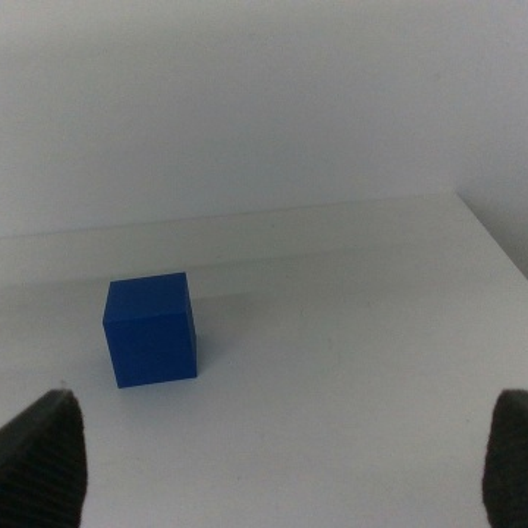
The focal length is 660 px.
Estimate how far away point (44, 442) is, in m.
0.099
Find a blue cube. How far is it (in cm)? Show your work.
Pixel: (150, 330)
Endpoints: (141, 277), (156, 381)
Size in pixels = sqrt((156 - 141)^2 + (381 - 277)^2) = 105 px
Real size: about 6.8 cm
Depth = focal length * real size / size in pixels = 660 * 6.8 / 105 = 42.7 cm
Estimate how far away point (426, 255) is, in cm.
53.9
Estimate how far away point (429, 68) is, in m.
0.582
